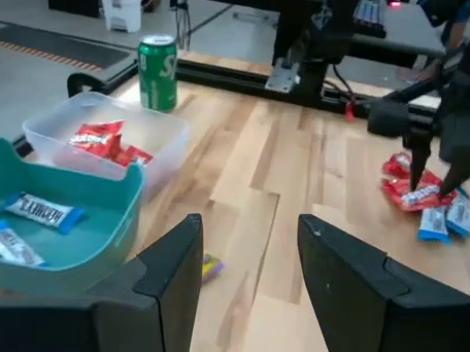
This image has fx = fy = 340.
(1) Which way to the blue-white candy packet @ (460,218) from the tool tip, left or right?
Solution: right
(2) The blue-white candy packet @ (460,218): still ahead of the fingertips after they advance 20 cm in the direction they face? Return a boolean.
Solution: true
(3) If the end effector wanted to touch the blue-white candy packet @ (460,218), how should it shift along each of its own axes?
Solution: right: 29.1 cm / down: 14.6 cm / forward: 27.8 cm
